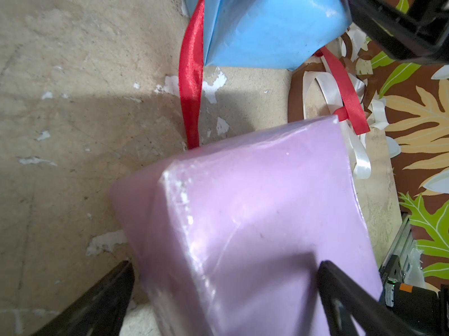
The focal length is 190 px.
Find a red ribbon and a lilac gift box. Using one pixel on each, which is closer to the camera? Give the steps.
Red ribbon: at (190, 62), depth ≈ 14.4 cm
Lilac gift box: at (235, 215), depth ≈ 7.4 cm
Comparison: 7.4 < 14.4
Closer: lilac gift box
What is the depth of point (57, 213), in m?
0.10
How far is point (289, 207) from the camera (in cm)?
9.2
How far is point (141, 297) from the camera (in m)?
0.11
